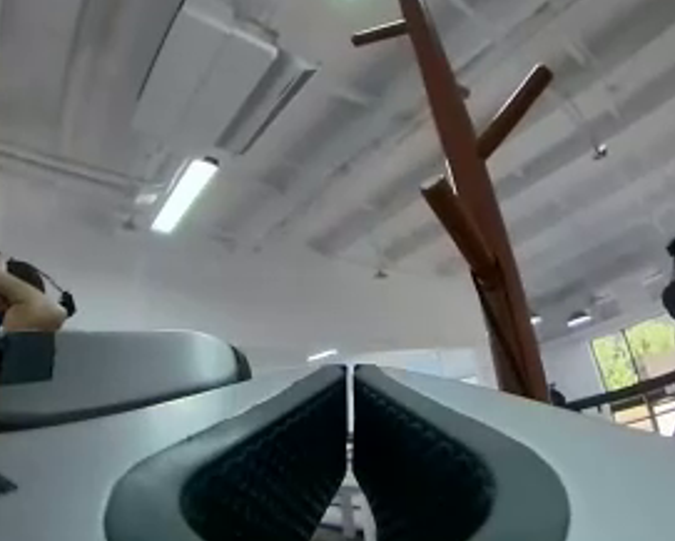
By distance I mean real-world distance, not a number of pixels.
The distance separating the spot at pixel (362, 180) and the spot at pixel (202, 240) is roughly 1.78 m.
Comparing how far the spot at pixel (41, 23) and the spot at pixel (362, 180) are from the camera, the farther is the spot at pixel (362, 180).
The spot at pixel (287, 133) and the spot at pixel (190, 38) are 1.44 m apart.
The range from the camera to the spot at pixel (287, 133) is 2.81 m.
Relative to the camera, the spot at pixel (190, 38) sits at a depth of 1.40 m.
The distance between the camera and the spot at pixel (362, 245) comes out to 4.53 m.
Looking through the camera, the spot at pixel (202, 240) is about 3.87 m away.
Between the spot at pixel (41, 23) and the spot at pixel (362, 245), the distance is 3.75 m.
